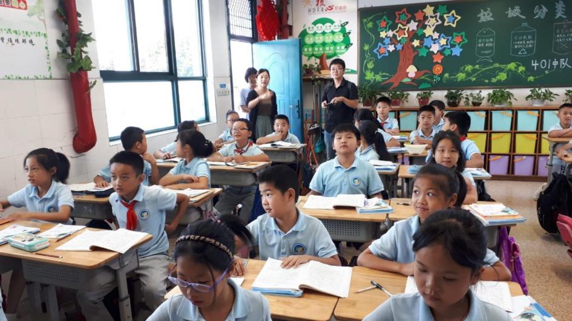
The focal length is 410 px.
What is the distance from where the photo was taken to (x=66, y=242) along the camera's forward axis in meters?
1.99

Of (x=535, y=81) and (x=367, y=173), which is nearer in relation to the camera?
(x=367, y=173)

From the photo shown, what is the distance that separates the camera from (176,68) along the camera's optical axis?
5.07 meters

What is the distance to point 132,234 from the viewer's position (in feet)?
6.55

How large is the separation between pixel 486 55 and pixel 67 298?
609cm

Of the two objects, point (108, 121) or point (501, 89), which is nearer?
point (108, 121)

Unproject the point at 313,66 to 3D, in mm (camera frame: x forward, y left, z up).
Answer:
(7020, -465, 1611)

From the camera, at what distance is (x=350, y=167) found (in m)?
2.87

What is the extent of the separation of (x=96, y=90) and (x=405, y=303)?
354cm

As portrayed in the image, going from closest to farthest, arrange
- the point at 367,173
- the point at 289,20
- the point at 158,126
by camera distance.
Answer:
the point at 367,173
the point at 158,126
the point at 289,20

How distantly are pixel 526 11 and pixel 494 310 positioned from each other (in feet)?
20.3

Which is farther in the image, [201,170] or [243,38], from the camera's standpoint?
[243,38]

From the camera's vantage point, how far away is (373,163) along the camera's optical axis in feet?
11.7

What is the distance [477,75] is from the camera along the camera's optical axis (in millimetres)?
6195

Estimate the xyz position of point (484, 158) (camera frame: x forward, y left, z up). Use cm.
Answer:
(612, -295, 3)

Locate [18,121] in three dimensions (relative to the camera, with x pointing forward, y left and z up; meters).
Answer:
(3.09, 2.01, 0.29)

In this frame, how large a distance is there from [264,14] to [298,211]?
518 centimetres

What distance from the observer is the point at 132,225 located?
2318 mm

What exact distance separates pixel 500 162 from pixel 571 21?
2.14 metres

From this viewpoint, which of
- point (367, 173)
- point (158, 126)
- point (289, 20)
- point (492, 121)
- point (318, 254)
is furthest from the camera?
point (289, 20)

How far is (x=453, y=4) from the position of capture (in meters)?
6.12

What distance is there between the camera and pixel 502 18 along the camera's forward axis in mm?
5953

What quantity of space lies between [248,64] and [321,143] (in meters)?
1.80
